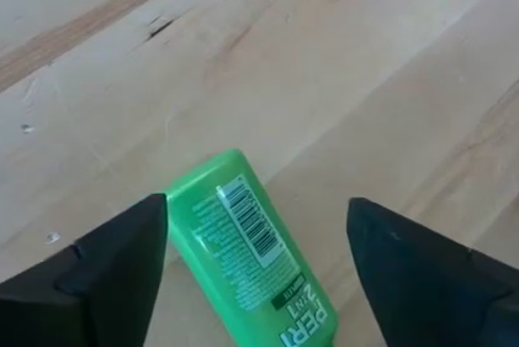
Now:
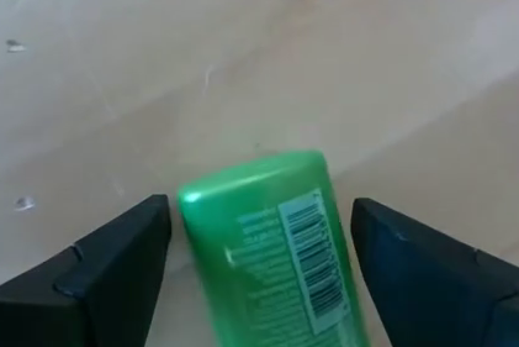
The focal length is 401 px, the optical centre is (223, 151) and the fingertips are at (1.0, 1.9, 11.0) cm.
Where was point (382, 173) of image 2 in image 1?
[301, 170]
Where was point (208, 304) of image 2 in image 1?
[191, 277]
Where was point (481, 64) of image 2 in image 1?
[357, 81]
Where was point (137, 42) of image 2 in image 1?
[113, 109]
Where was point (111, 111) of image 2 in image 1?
[102, 160]
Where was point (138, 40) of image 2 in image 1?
[114, 107]
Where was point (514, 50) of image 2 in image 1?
[378, 66]
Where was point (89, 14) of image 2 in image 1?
[76, 96]
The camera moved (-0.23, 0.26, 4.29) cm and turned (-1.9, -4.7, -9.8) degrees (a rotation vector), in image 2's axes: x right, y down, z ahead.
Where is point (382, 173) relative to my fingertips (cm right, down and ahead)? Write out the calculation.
Match in image 1: (301, 170)
Lens distortion: small
With the camera's turn undone = (301, 170) rotated by (1.9, 4.7, 9.8) degrees = (332, 173)
Shift in x = 332 − 382 = -50 px
Pixels from centre = 332 − 223 = 109 px
Depth = (focal length × move right − pixels from centre × move ahead) ÷ shift = (401 × (-0.23) − 109 × 4.29) ÷ (-50) = (-92.23 − 467.61) ÷ (-50) = -559.84 ÷ (-50) = 11.2 cm
Right of the camera = (x − centre x) × depth ÷ focal length = (382 − 223) × 11.2 ÷ 401 = 4.4 cm
Down from the camera = (y − centre y) × depth ÷ focal length = (173 − 151) × 11.2 ÷ 401 = 0.6 cm
From the fingertips = (right, down, depth) − fingertips = (4.4, 0.6, 11.2) − (1.0, 1.9, 11.0) = (3.4, -1.3, 0.2) cm
If I closed now, would that point be between the fingertips? maybe
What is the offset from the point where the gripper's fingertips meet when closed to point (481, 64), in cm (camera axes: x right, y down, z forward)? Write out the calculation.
Match in image 1: (357, 81)
Lens distortion: small
With the camera's turn undone = (357, 81) rotated by (1.9, 4.7, 9.8) degrees = (407, 92)
Shift in x = 407 − 481 = -74 px
Pixels from centre = 407 − 223 = 184 px
Depth = (focal length × move right − pixels from centre × move ahead) ÷ shift = (401 × (-0.23) − 184 × 4.29) ÷ (-74) = (-92.23 − 789.36) ÷ (-74) = -881.59 ÷ (-74) = 11.9 cm
Right of the camera = (x − centre x) × depth ÷ focal length = (481 − 223) × 11.9 ÷ 401 = 7.7 cm
Down from the camera = (y − centre y) × depth ÷ focal length = (64 − 151) × 11.9 ÷ 401 = -2.6 cm
From the fingertips = (right, down, depth) − fingertips = (7.7, -2.6, 11.9) − (1.0, 1.9, 11.0) = (6.7, -4.5, 0.9) cm
If I closed now, would that point be between the fingertips? no
